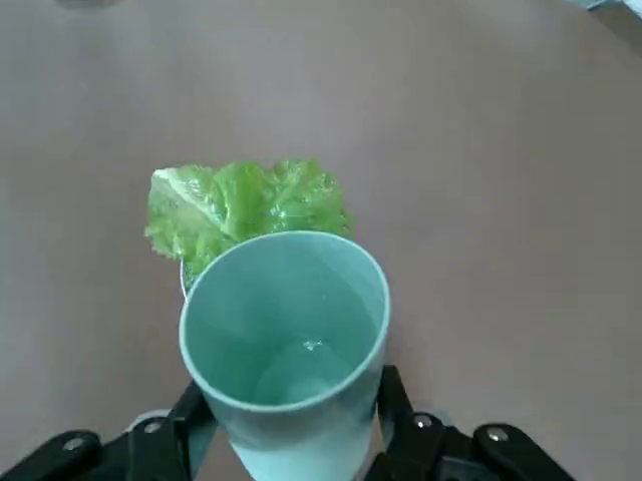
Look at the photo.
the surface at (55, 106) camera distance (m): 0.453
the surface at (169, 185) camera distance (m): 0.294
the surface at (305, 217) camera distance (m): 0.266
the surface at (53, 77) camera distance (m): 0.474
